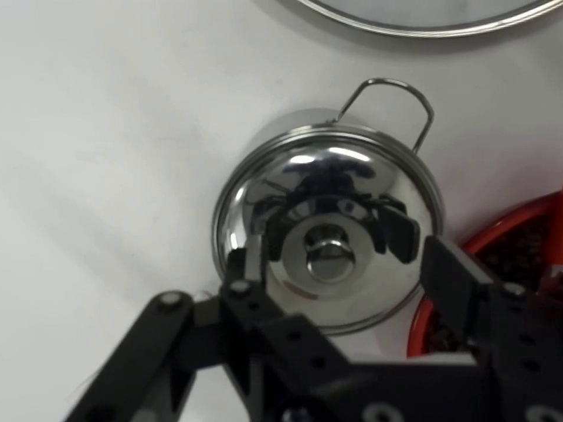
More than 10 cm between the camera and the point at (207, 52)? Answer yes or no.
yes
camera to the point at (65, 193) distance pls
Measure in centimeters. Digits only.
24.5
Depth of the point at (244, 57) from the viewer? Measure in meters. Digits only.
0.216
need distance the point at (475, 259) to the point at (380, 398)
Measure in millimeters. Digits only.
85
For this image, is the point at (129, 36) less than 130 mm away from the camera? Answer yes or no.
no
